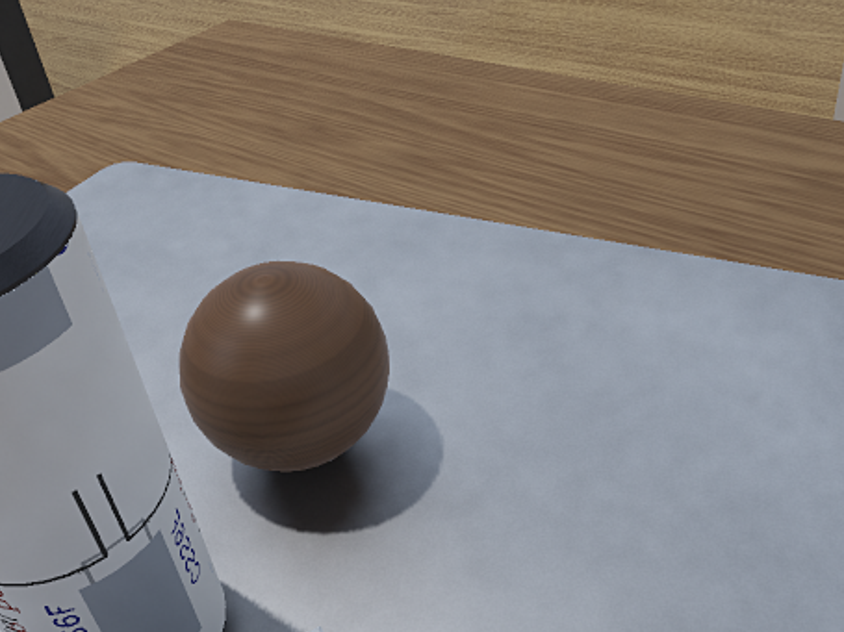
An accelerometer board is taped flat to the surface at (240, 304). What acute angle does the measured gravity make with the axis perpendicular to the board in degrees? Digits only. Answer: 20
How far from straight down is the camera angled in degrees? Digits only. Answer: 53
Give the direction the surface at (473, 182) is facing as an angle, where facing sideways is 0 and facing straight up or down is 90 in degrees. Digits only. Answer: 90
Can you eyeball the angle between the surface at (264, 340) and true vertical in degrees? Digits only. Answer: 54
